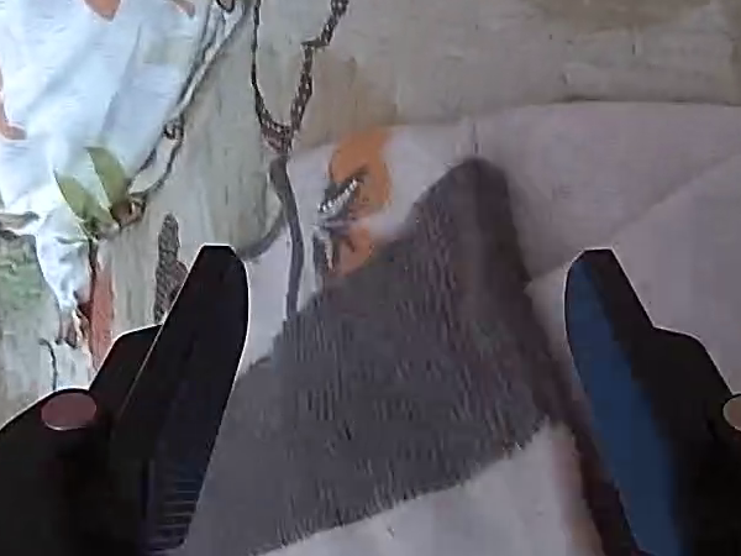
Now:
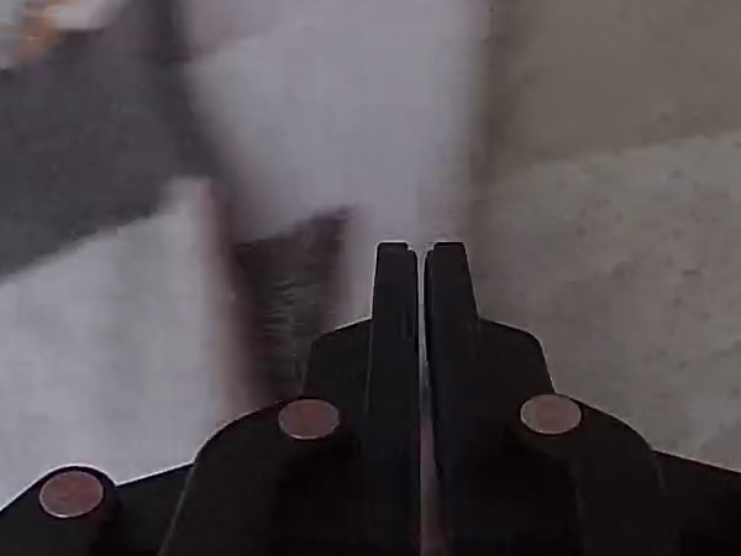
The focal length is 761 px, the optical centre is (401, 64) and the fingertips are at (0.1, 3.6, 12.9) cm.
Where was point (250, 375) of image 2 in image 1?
out of view
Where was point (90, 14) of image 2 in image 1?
[409, 225]
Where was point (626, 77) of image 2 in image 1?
out of view
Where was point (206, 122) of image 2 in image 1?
[562, 351]
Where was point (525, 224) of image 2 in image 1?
out of view
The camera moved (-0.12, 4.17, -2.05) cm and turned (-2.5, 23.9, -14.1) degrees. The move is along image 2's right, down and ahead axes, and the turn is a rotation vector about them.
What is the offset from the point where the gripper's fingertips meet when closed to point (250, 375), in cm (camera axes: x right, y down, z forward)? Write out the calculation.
Match in image 1: out of view, so can't triangulate
Depth by eye ~ 13.7 cm
Right of the camera ~ -2.9 cm
Down from the camera ~ 6.0 cm
From the fingertips = (right, down, depth) - fingertips = (-2.9, 6.0, 13.7) - (0.1, 3.6, 12.9) = (-3.0, 2.4, 0.8) cm
Between the fingers? no
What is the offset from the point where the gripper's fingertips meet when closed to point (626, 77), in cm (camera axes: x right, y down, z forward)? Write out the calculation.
Match in image 1: out of view, so can't triangulate
Depth by eye ~ 14.8 cm
Right of the camera = (x - centre x) * depth / focal length = (626 - 401) * 14.8 / 761 = 4.4 cm
Down from the camera = (y - centre y) * depth / focal length = (77 - 64) * 14.8 / 761 = 0.3 cm
From the fingertips = (right, down, depth) - fingertips = (4.4, 0.3, 14.8) - (0.1, 3.6, 12.9) = (4.3, -3.3, 1.9) cm
Between the fingers? no
